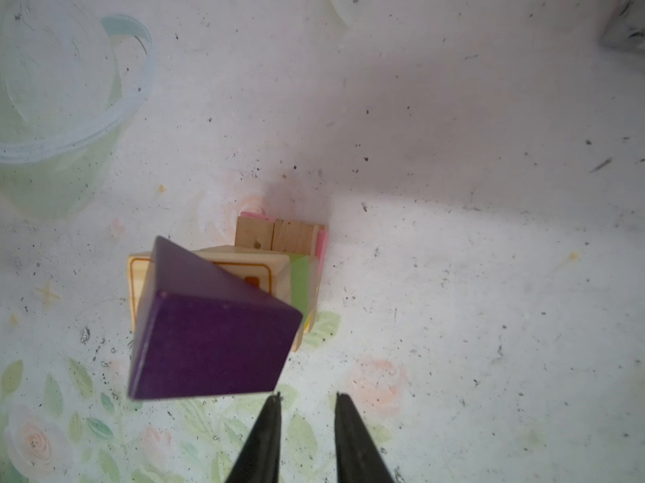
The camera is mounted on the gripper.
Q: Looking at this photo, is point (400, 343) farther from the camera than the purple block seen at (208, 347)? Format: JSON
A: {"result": true}
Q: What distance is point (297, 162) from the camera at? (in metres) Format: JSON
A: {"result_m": 0.202}
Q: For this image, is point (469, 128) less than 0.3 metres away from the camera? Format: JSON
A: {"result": true}
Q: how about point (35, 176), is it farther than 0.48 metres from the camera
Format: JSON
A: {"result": false}
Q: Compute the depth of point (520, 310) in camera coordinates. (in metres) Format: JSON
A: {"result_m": 0.179}
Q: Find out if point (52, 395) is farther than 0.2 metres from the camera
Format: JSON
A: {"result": true}
